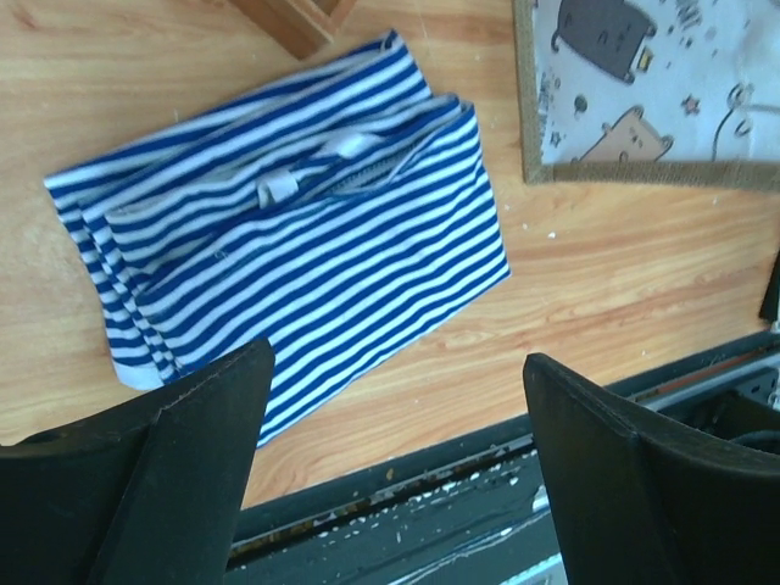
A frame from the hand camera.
1. Could you tell me the width of the blue striped cloth at (291, 232)? Measure in cm. Leave out the unit.
21.4
